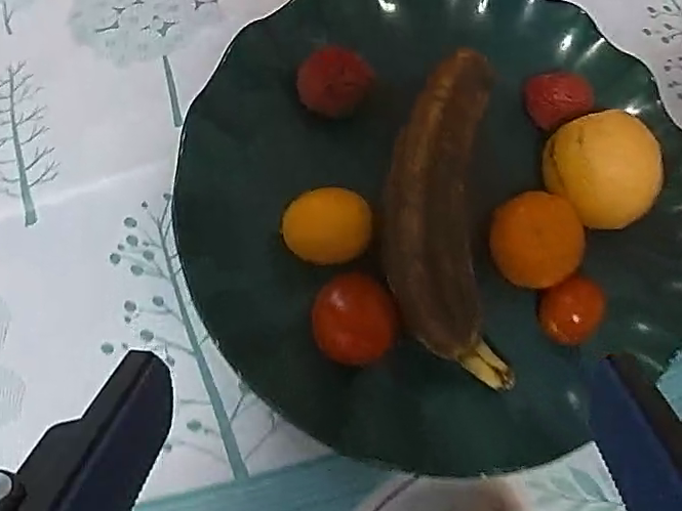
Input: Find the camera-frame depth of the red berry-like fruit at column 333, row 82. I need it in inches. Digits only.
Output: 10.8
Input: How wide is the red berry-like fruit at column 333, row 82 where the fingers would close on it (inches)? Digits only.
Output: 1.3
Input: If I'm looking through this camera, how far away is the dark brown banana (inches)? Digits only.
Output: 9.5
